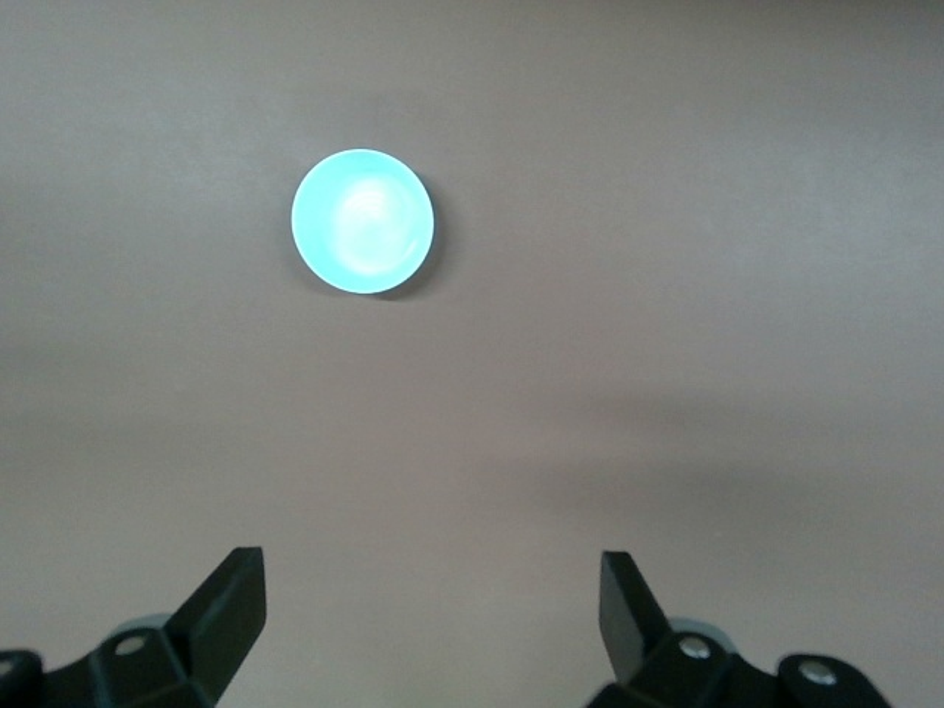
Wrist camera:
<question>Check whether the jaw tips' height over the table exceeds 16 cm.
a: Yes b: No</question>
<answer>a: Yes</answer>
